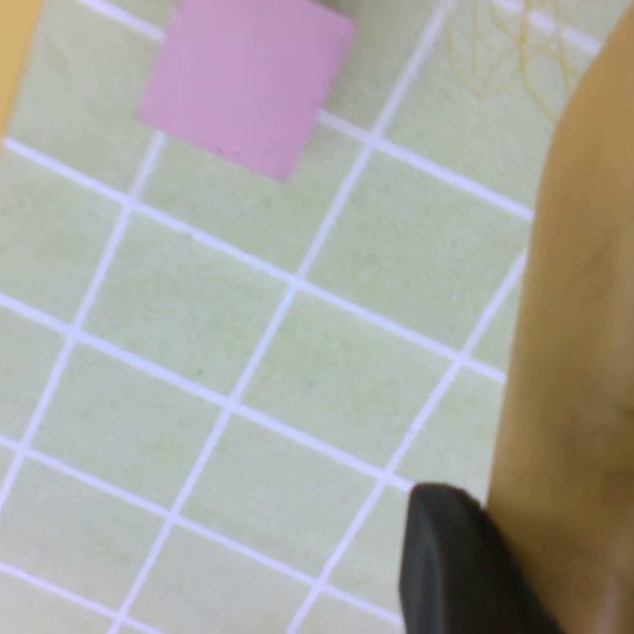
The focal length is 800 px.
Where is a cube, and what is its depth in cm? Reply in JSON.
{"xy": [247, 66], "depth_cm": 16.1}
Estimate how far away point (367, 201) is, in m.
0.204
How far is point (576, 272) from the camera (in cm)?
8.9
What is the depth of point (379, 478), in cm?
23.0
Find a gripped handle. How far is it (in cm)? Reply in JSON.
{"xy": [576, 371], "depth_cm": 8.7}
